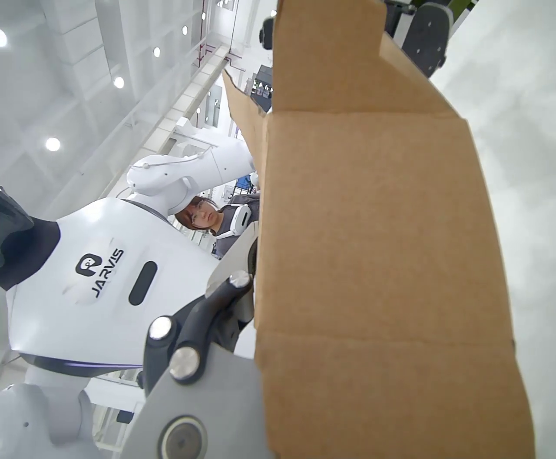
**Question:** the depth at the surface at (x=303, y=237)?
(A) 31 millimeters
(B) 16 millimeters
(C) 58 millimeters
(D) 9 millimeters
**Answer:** (C)

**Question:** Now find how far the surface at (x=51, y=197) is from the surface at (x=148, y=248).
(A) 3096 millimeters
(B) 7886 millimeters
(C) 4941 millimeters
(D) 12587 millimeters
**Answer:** (C)

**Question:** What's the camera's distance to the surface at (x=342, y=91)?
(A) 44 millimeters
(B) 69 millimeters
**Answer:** (B)

